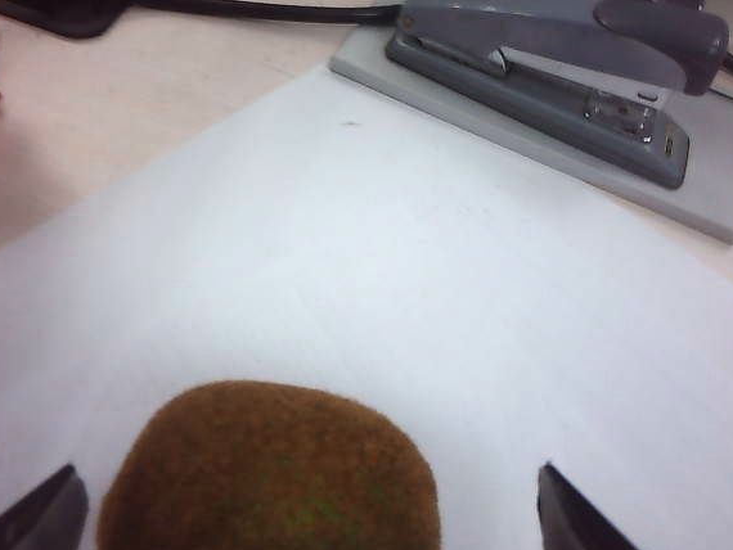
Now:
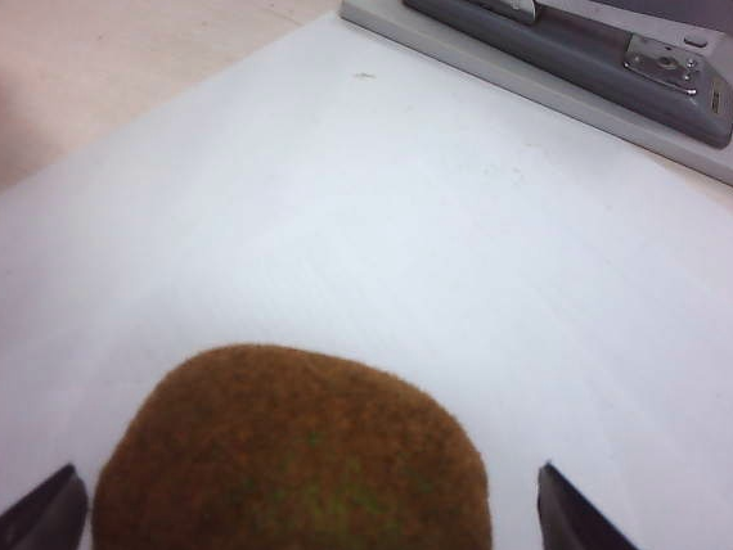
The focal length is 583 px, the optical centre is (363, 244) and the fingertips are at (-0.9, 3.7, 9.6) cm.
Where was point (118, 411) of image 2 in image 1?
[117, 442]
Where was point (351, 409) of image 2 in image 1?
[316, 433]
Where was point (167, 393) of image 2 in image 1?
[158, 429]
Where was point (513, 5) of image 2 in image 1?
[485, 61]
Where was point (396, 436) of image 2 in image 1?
[355, 454]
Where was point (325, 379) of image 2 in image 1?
[294, 409]
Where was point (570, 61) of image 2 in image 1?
[538, 111]
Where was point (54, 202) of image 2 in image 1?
[69, 243]
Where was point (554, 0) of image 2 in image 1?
[521, 58]
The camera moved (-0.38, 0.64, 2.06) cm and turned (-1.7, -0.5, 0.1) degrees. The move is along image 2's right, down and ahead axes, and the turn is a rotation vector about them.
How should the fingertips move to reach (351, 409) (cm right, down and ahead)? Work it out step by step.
Match in image 1: (316, 433)
Lens distortion: small, but there's too little parallax to triangulate reliably
Depth by eye ≈ 9.9 cm
Right of the camera = (x - centre x) * depth / focal length = (351 - 363) * 9.9 / 583 = -0.2 cm
Down from the camera = (y - centre y) * depth / focal length = (409 - 244) * 9.9 / 583 = 2.8 cm
From the fingertips = (right, down, depth) - fingertips = (-0.2, 2.8, 9.9) - (-0.9, 3.7, 9.6) = (0.7, -0.9, 0.3) cm
Is that point where the fingertips would close? maybe
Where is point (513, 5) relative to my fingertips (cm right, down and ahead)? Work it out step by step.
Match in image 1: (485, 61)
Lens distortion: small
Without the rotation = (485, 61) rotated by (1.7, 0.5, -0.1) degrees = (491, 41)
Disparity in y = 41 - 5 = 36 px
Pixels from centre = 41 - 244 = -203 px
Depth = (focal length * move down - pixels from centre * move ahead) / disparity = (583 * 0.64 - (-203) * 2.06) / 36 = (373.12 - (-418.18)) / 36 = 791.3 / 36 = 22.0 cm
Right of the camera = (x - centre x) * depth / focal length = (513 - 363) * 22.0 / 583 = 5.7 cm
Down from the camera = (y - centre y) * depth / focal length = (5 - 244) * 22.0 / 583 = -9.0 cm
From the fingertips = (right, down, depth) - fingertips = (5.7, -9.0, 22.0) - (-0.9, 3.7, 9.6) = (6.6, -12.7, 12.4) cm
Is that point where the fingertips would close? no
